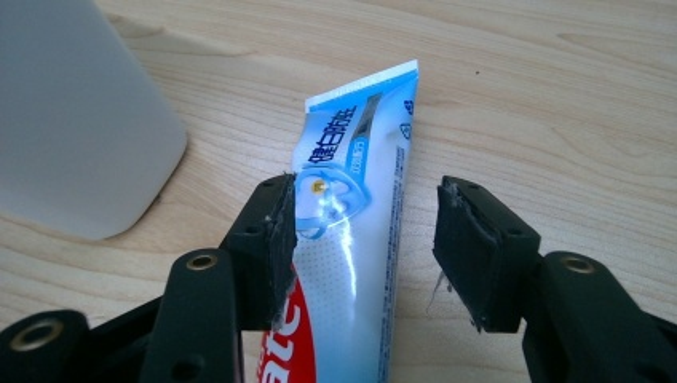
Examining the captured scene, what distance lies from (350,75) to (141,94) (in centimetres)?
10.0

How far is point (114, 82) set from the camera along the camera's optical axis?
11.9 centimetres

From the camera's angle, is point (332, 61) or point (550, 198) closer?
point (550, 198)

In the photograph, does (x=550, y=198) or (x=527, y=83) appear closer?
(x=550, y=198)

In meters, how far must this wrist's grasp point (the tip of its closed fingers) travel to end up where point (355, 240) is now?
0.010

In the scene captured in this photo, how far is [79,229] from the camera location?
136mm

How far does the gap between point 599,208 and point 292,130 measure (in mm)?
140

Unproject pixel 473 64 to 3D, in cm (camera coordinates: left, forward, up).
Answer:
(-7.1, 18.1, 6.6)

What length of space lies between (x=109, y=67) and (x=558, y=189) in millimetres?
180

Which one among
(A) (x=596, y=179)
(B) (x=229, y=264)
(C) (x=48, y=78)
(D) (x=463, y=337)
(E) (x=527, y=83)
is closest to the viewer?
(B) (x=229, y=264)

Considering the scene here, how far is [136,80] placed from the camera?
12.9 cm

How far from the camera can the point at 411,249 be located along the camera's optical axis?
0.143 m

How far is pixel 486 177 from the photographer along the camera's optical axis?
154 mm

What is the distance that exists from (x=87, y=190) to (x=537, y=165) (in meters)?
0.183

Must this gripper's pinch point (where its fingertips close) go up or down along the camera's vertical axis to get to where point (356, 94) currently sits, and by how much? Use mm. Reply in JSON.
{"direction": "up", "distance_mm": 51}

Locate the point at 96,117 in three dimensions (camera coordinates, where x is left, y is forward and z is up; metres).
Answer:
(0.082, 0.117, 0.025)

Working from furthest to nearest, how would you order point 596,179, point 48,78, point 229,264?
point 596,179 > point 48,78 > point 229,264

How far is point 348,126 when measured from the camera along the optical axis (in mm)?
143

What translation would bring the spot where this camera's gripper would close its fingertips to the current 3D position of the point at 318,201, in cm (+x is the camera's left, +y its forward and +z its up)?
(1.6, 0.9, 0.3)

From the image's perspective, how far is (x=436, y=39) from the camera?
190 mm

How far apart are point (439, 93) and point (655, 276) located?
0.116 m

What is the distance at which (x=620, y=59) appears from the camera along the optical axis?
6.91 inches

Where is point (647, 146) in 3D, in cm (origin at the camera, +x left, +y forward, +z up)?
(-13.9, 15.5, 2.0)

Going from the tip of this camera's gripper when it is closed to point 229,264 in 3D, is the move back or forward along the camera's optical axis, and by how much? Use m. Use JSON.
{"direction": "back", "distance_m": 0.044}

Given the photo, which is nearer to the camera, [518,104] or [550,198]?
[550,198]

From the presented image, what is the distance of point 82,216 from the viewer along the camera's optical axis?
0.130 m

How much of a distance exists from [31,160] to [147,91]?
4.7 cm
